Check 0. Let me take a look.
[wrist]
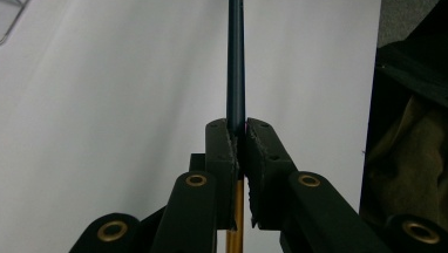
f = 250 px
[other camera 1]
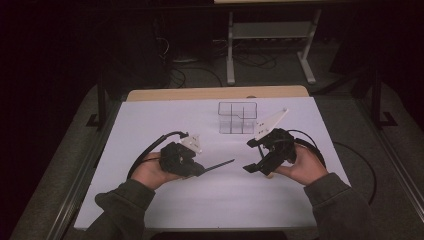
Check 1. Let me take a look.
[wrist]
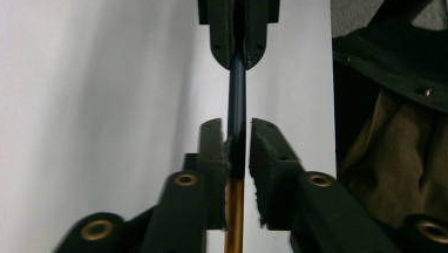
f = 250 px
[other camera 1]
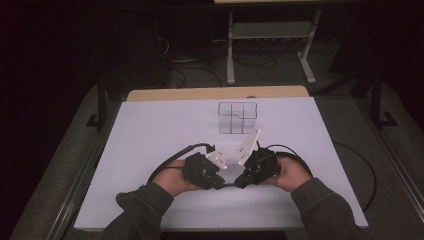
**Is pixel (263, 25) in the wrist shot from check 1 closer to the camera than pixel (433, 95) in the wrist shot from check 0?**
yep

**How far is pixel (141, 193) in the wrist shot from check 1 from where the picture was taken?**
173 mm

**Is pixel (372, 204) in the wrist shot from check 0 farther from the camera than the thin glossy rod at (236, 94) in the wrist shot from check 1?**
yep

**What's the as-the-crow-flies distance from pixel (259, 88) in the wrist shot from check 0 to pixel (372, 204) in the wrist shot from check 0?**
192 mm

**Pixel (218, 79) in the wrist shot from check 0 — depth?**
215 mm

